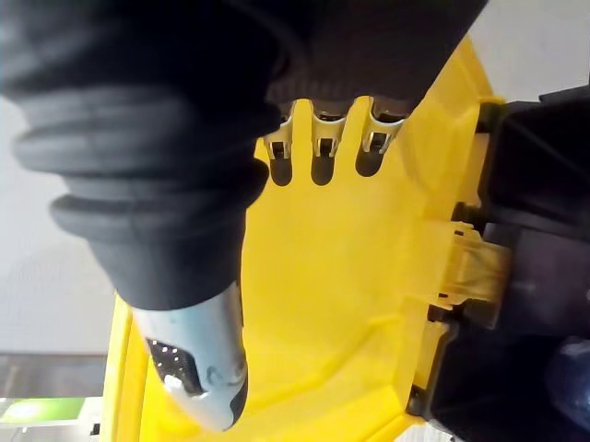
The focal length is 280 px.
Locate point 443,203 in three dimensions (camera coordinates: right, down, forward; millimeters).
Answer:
(183, -31, 322)

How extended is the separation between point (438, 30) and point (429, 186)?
281mm

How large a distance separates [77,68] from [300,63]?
0.157ft

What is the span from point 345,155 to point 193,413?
0.221 metres

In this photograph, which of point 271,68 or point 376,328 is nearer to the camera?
point 271,68

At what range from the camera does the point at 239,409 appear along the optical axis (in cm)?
8.2

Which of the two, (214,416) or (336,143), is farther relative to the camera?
(336,143)

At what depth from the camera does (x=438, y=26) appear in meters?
0.065

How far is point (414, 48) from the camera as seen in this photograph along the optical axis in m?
0.072

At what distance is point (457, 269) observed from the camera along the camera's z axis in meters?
0.304

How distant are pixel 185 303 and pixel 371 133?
0.119 m

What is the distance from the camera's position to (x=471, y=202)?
31.6 cm

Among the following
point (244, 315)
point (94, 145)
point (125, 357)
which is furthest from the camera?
point (244, 315)

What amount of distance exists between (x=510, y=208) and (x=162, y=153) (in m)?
0.383

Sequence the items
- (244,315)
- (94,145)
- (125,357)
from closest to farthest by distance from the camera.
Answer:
1. (94,145)
2. (125,357)
3. (244,315)

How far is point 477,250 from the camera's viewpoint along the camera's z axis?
0.991 ft

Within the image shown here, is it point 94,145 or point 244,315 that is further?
point 244,315

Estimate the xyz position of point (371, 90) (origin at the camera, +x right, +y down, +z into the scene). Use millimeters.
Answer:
(27, -43, 86)

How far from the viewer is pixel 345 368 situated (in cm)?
28.3

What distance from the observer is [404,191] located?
299mm

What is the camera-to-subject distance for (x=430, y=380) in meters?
0.306

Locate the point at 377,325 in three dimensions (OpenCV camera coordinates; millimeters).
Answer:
(101, 105, 306)

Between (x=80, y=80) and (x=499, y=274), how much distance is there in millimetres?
369
